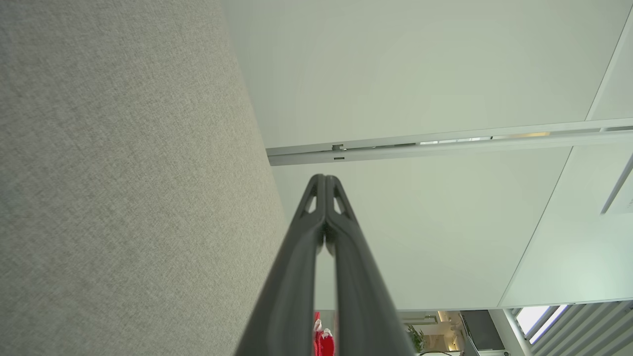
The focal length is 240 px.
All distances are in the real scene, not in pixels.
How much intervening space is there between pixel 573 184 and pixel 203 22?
3.646 feet

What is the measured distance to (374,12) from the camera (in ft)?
1.807

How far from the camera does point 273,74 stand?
0.647 metres

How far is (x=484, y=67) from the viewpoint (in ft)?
1.955

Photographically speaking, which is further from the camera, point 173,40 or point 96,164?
point 173,40

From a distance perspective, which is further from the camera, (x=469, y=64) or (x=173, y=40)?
(x=469, y=64)

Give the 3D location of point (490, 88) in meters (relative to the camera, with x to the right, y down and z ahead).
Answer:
(0.464, -0.216, 0.622)

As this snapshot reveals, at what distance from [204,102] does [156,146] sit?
0.243 ft

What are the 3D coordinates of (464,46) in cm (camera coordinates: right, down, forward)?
(36.4, -30.3, 57.4)

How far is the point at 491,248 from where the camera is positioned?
906 millimetres

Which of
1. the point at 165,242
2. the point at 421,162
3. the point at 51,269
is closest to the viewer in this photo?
the point at 51,269

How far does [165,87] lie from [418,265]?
109.4 cm

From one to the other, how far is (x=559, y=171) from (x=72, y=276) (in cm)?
110.0

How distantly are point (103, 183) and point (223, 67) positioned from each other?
0.180 m

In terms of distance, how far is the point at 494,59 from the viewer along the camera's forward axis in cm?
58.3

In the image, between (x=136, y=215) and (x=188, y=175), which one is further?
(x=188, y=175)

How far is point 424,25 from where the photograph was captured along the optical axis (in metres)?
0.558

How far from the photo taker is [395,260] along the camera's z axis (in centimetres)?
100.2

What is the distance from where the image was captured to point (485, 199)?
80.0 centimetres

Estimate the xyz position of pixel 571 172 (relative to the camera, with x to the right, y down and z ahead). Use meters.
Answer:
(0.823, 0.008, 0.731)

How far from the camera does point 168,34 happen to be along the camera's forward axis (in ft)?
0.605

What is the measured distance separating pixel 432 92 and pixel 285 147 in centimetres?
45.3

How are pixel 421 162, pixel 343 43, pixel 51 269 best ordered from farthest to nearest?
pixel 421 162 > pixel 343 43 > pixel 51 269
